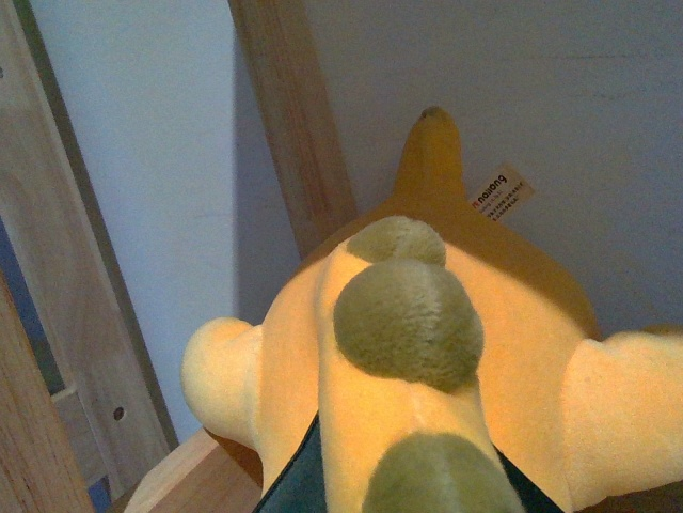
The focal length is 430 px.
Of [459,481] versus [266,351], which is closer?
[459,481]

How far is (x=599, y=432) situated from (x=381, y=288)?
0.090 metres

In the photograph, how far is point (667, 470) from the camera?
4.46 inches

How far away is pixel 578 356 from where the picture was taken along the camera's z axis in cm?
12.6

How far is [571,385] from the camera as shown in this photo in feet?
0.392

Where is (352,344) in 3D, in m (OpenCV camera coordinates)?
(0.002, 0.013, 0.066)

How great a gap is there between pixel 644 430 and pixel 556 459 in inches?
1.02

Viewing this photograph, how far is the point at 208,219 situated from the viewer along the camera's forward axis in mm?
382

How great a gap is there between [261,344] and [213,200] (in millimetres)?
259

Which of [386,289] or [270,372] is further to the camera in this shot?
[270,372]

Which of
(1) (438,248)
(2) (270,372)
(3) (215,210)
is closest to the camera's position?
(1) (438,248)

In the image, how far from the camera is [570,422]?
115 millimetres

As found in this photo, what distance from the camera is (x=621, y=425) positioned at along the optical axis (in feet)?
0.374

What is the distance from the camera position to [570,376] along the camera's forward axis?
12.1cm

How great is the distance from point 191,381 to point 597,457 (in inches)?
5.24

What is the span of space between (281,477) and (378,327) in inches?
1.20

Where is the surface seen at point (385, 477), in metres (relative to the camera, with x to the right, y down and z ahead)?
(0.006, 0.029, 0.057)

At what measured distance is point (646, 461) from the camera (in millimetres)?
113

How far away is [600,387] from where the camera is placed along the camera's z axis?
119 millimetres

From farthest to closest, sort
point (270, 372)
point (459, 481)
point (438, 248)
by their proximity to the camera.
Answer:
point (270, 372)
point (438, 248)
point (459, 481)

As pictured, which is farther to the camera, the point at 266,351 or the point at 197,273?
the point at 197,273

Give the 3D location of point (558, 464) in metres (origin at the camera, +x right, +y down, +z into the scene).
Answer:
(0.057, 0.054, 0.111)
